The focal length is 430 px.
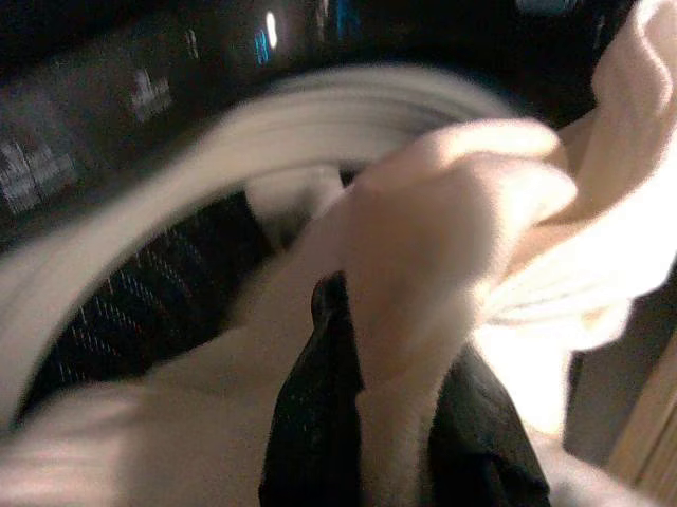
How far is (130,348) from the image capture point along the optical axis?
18.46 inches

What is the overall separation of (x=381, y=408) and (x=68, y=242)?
34.0 centimetres

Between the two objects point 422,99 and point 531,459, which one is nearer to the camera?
point 531,459

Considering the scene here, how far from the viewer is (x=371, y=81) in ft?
1.17

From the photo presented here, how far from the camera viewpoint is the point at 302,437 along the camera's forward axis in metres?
0.06

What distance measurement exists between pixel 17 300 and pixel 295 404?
0.35 metres

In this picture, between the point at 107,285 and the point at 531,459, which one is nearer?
the point at 531,459

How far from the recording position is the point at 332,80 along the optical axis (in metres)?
0.36

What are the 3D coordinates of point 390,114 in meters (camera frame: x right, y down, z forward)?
(0.042, -0.120, 0.373)

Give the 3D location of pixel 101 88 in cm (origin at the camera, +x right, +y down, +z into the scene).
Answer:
(-13.5, -9.2, 23.8)

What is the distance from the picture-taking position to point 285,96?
0.36 m

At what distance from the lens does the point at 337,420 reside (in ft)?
0.20

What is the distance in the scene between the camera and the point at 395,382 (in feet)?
0.20

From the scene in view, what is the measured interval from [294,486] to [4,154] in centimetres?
25.8

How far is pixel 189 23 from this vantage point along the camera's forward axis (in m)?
0.25

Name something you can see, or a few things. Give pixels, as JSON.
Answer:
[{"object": "white garment", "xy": [455, 212]}]

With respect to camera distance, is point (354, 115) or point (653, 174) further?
point (354, 115)
